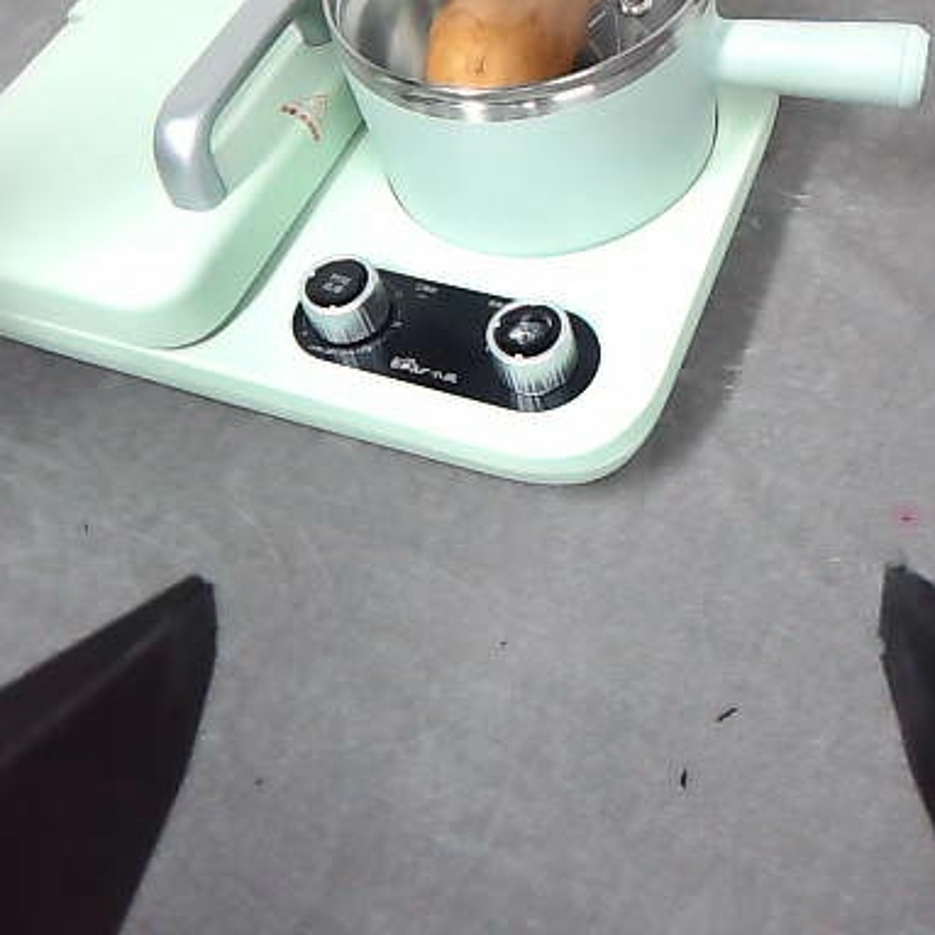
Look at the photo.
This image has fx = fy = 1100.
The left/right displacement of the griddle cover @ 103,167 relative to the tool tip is 0.195 metres left.
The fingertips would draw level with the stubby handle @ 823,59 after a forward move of 0.331 metres.
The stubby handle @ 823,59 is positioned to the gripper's right.
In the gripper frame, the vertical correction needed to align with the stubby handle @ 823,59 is 0.021 metres up.
